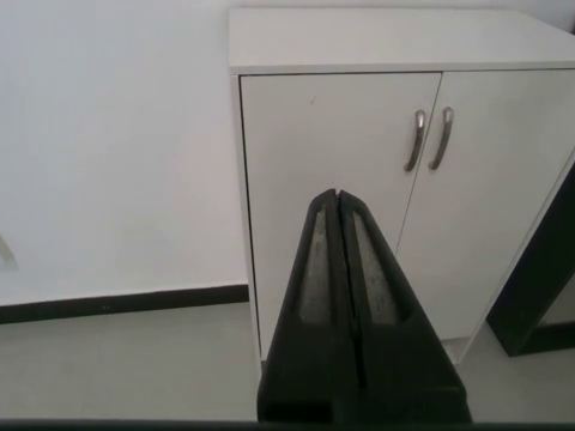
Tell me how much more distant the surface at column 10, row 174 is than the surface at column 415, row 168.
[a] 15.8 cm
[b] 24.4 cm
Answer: [b] 24.4 cm
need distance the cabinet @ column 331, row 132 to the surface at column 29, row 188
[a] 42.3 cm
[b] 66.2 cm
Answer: [b] 66.2 cm
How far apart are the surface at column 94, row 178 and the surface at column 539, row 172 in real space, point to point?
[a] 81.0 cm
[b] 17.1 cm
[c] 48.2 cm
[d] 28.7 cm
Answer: [a] 81.0 cm
